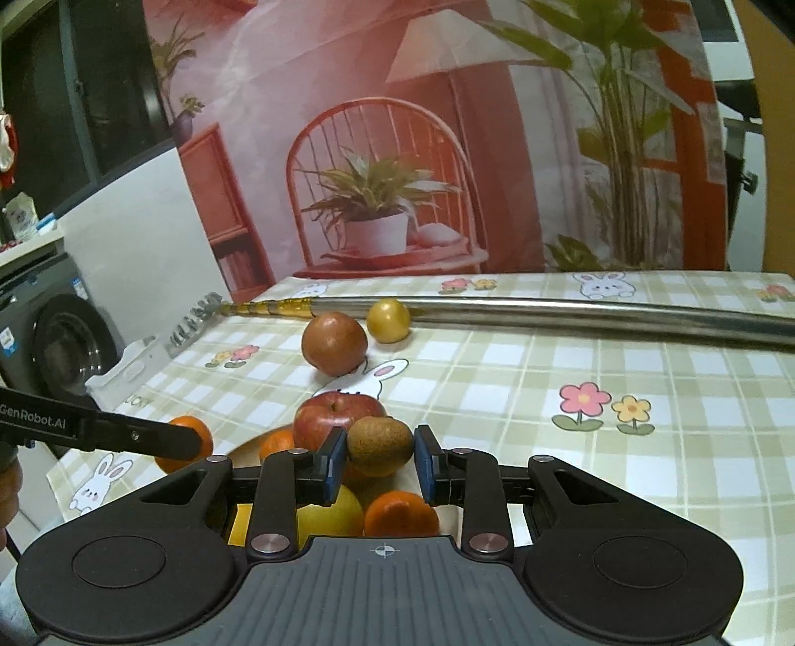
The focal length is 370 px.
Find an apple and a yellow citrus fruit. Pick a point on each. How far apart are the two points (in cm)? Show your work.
Apple: pixel (324, 411), depth ≈ 22.1 cm
Yellow citrus fruit: pixel (387, 317), depth ≈ 38.1 cm
Difference across the image ≈ 8.1 cm
Depth difference = 38.1 - 22.1 = 16.0 cm
Straight-line distance = sqrt(difference across the image^2 + depth difference^2) = sqrt(8.1^2 + 16.0^2) = 17.9 cm
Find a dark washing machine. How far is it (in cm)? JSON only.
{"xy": [62, 348], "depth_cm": 107.6}
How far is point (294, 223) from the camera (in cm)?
81.0
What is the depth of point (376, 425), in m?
0.135
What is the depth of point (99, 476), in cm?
31.8
